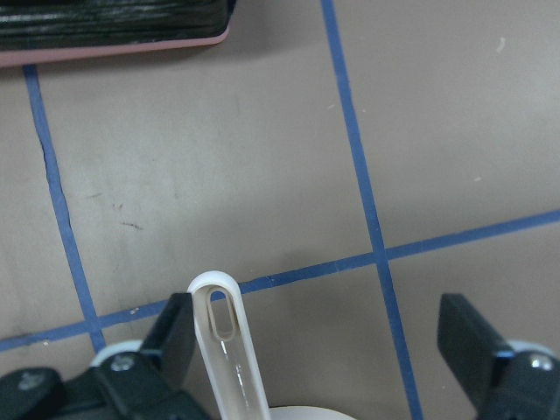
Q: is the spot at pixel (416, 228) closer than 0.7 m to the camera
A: yes
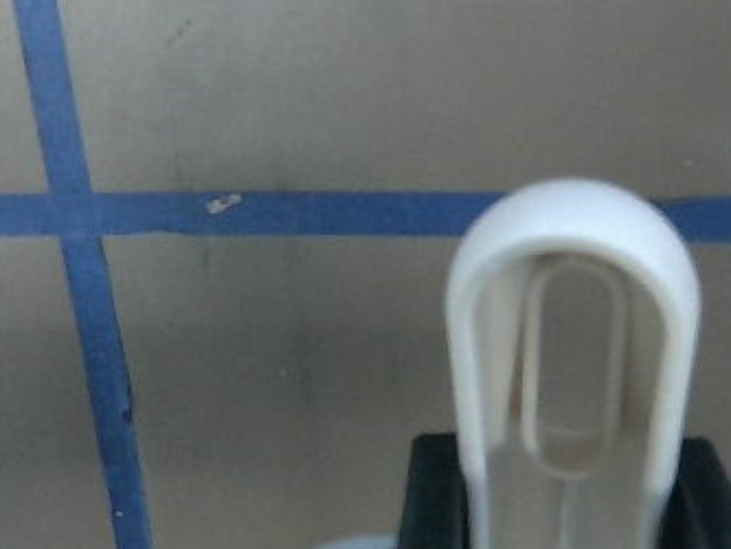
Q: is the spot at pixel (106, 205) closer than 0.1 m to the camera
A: no
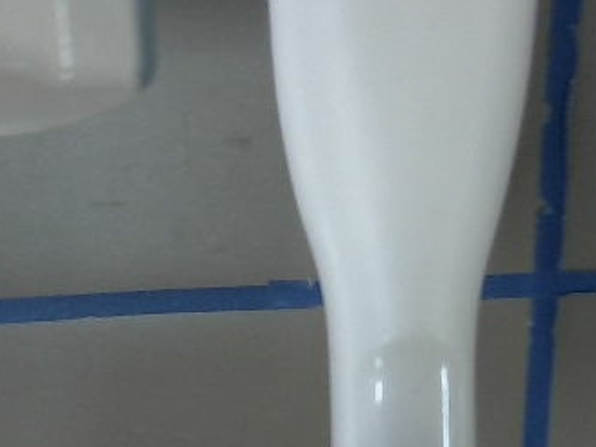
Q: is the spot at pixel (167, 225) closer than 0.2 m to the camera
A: no
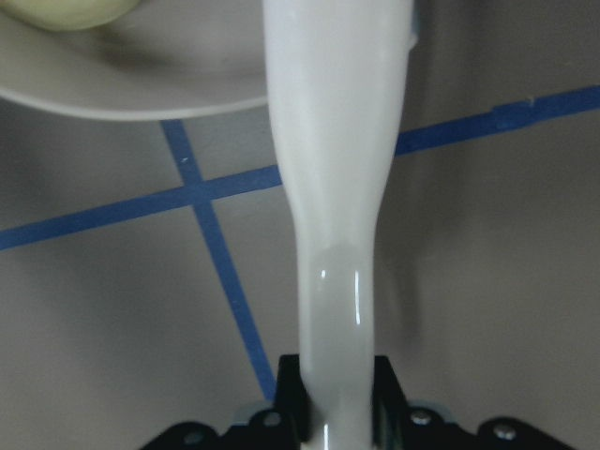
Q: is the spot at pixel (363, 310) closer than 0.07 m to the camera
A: no
